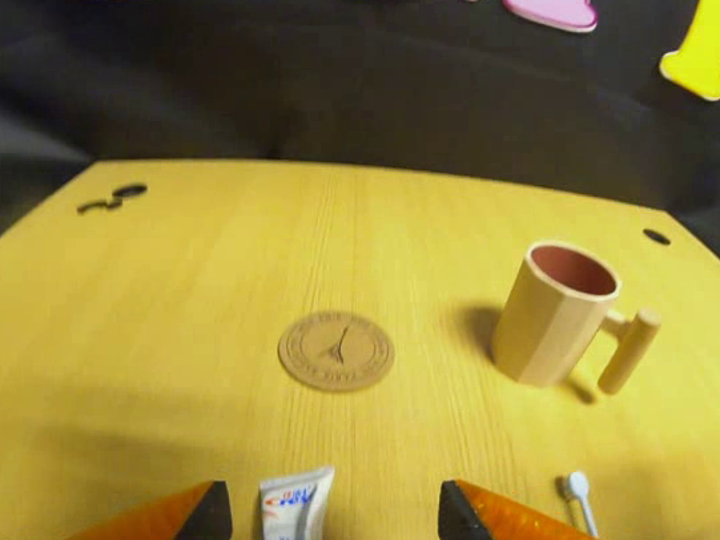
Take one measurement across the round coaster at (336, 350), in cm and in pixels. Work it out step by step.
True size ≈ 9.6 cm
Edges: (277, 353), (394, 353)
Size in the image = 394 - 277 = 117 px
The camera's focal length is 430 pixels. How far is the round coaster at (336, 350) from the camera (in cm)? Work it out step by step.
Distance from the camera = focal length · true size / size in the image = 430 · 9.6 / 117 = 35.3 cm
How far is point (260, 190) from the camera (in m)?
0.571
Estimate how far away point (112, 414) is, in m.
0.267
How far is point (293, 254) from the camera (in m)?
0.458
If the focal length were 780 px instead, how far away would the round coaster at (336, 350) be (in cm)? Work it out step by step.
Distance from the camera = focal length · true size / size in the image = 780 · 9.6 / 117 = 64.0 cm
